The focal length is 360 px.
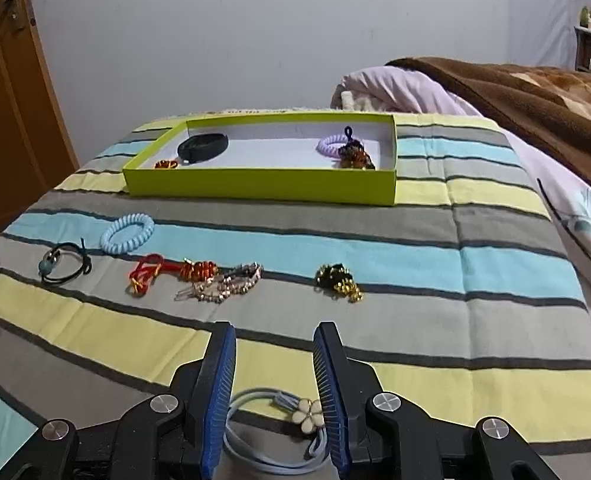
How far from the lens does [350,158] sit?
0.351 m

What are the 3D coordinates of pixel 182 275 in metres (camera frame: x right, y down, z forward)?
(-0.081, 0.025, 0.253)

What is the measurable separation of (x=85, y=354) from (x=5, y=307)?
12.0 centimetres

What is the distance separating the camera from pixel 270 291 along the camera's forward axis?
0.238m

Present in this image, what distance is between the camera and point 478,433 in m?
0.066

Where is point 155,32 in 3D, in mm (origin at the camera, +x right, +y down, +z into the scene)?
(-507, -773, 1120)

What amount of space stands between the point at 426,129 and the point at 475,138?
65mm

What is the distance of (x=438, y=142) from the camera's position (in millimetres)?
395

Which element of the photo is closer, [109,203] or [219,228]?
[219,228]

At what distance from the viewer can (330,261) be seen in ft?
0.842

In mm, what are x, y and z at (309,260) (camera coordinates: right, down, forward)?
(10, 15, 259)

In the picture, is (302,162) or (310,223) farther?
(302,162)

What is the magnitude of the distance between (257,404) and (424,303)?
4.62 inches

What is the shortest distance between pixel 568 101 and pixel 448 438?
2.654 feet

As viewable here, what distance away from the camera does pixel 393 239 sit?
268 millimetres

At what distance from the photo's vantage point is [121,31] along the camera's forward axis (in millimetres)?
1081

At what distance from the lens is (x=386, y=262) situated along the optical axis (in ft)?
0.819

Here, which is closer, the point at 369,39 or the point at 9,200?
the point at 9,200

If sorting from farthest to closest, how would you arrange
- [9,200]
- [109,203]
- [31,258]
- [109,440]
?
1. [9,200]
2. [109,203]
3. [31,258]
4. [109,440]

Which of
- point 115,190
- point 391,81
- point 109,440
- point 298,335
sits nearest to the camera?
point 109,440

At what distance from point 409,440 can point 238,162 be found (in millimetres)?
372

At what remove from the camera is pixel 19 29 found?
69.8 cm

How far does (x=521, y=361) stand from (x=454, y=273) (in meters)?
0.080
